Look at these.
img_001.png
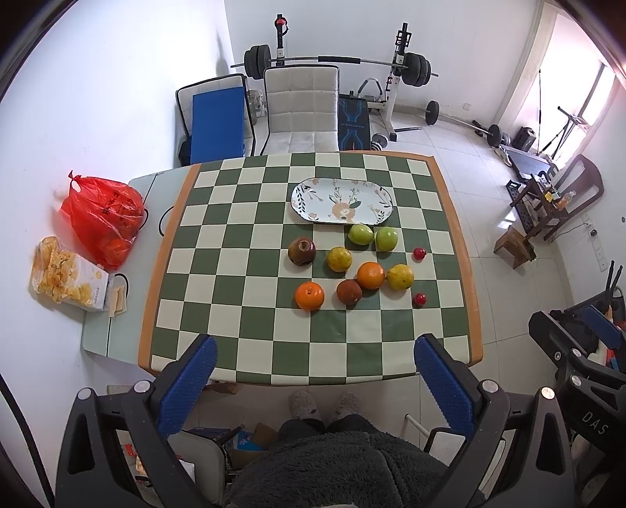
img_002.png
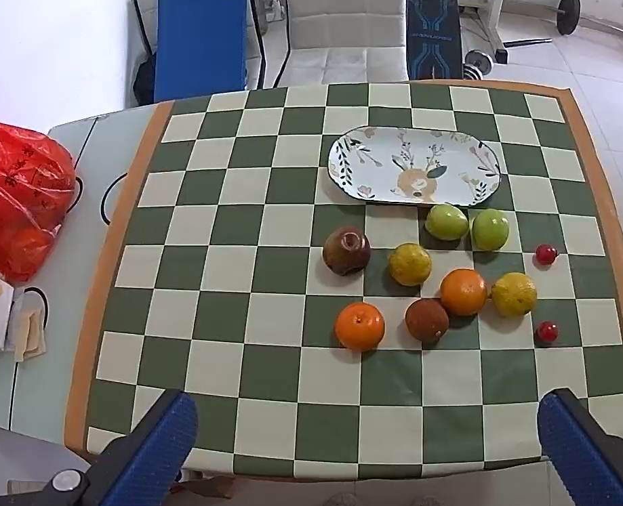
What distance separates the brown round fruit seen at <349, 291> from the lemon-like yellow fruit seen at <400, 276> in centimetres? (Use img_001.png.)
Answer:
About 12.0 centimetres
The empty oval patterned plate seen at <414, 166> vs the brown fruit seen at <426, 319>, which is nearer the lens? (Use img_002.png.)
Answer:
The brown fruit
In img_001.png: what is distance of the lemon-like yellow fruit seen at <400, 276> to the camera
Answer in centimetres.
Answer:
About 50.5 centimetres
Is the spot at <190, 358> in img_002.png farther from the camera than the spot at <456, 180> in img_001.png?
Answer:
No
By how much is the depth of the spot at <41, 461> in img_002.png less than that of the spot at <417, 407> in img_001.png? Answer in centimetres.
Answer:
40.8 centimetres
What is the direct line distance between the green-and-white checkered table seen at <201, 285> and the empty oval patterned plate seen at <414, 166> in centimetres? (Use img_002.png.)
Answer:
About 38.1 centimetres
